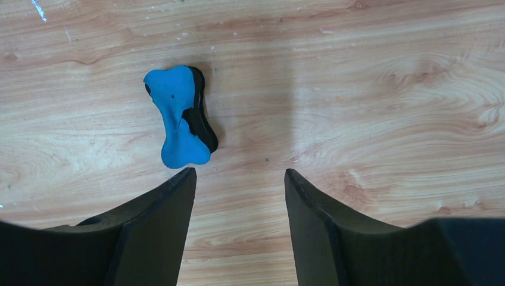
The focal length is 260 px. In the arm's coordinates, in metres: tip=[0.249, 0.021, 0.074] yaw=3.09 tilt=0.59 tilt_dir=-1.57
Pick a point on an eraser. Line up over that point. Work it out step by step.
Eraser: pixel (178, 116)
Going straight down, the gripper lands at: (246, 144)
Offset right in the image ≈ -0.046 m
Offset up in the image ≈ 0.028 m
Image right, in the arm's axes = (cos(yaw), sin(yaw)) = (cos(3.09), sin(3.09)) = (-0.999, 0.052)
Image up, in the arm's axes = (-sin(yaw), cos(yaw)) = (-0.052, -0.999)
Move = offset right * image right + offset up * image up = -0.046 * (-0.999, 0.052) + 0.028 * (-0.052, -0.999) = (0.044, -0.030) m
Goal = tip + move = (0.249, 0.021) + (0.044, -0.030) = (0.293, -0.009) m
Length of the move = sqrt(0.044^2 + (-0.030)^2) = 0.053 m
Lined up before the move (within 0.02 m)? 0.053 >= 0.02, so no
